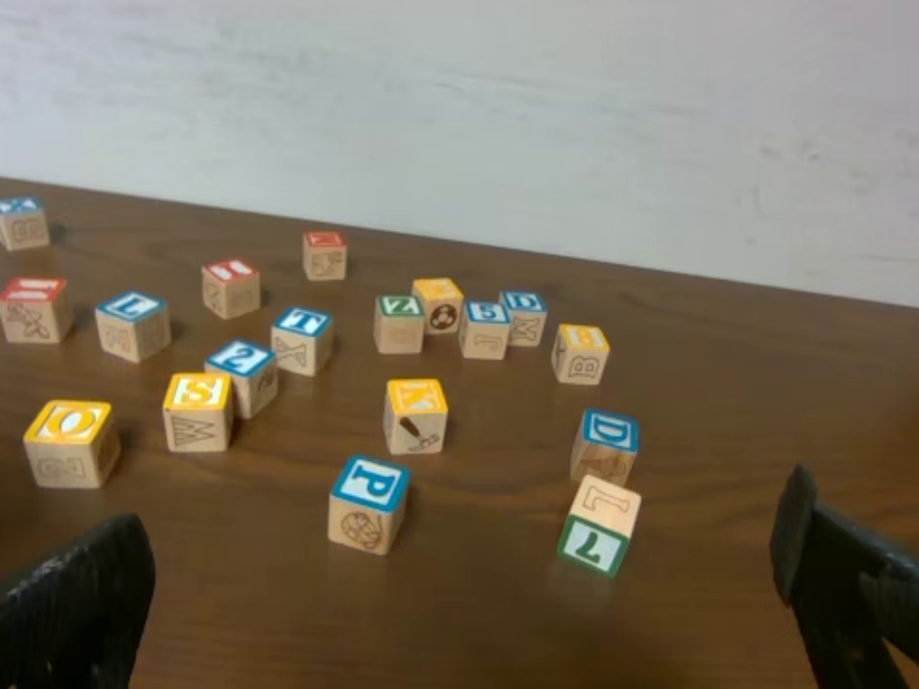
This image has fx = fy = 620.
| the cube located at [374, 481] lateral offset from jaws (centimeters; count left as positive) | 4.0 |
| tool tip to the cube located at [374, 481] along axis (centimeters) | 16.2 |
